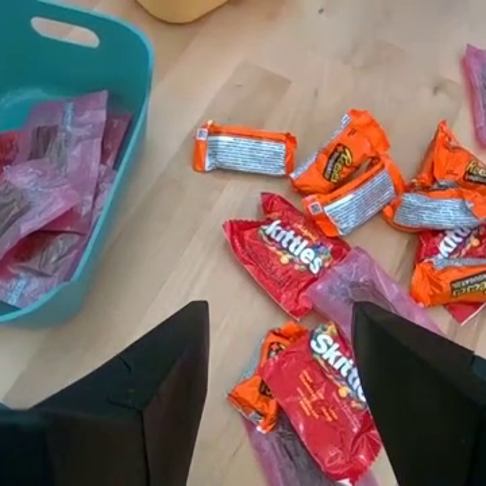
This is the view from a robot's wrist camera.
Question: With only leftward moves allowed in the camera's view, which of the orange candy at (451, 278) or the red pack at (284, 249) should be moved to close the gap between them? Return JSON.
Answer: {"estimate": "the orange candy"}

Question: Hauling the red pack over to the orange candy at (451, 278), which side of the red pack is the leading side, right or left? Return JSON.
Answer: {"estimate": "right"}

